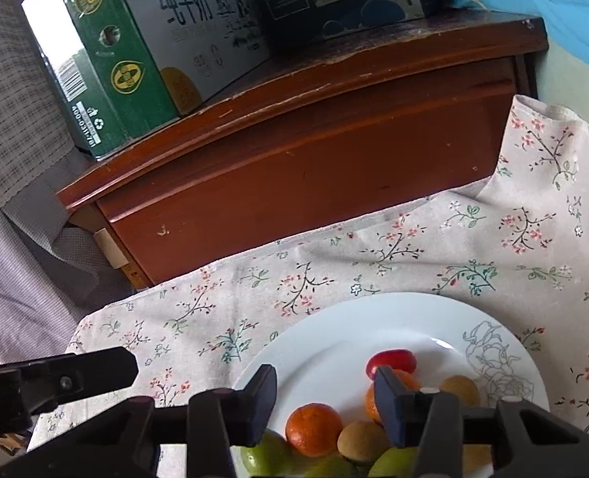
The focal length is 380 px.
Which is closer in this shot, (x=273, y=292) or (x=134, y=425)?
(x=134, y=425)

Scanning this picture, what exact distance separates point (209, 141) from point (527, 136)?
0.259 metres

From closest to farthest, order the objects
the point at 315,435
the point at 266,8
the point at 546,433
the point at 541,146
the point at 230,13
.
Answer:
1. the point at 546,433
2. the point at 315,435
3. the point at 541,146
4. the point at 230,13
5. the point at 266,8

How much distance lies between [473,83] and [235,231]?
268mm

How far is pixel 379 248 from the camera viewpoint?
1.108 feet

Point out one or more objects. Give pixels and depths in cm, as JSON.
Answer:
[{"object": "white plate", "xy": [328, 335], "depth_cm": 26.6}, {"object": "beige floral tablecloth", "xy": [556, 268], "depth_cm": 23.3}]

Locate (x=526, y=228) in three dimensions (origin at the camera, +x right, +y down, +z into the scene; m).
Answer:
(0.195, -0.014, 0.278)

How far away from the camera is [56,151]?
1.913 feet

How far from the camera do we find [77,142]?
2.341ft

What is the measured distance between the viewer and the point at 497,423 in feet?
0.235

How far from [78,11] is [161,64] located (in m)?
0.101

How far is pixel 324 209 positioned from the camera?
365mm

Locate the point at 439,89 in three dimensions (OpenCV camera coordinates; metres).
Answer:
(0.118, -0.129, 0.284)

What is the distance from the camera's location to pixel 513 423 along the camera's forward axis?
0.066m

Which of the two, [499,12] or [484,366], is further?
[499,12]

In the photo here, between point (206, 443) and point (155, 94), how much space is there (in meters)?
0.298

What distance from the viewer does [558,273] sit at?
0.752 feet

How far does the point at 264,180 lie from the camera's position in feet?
1.148
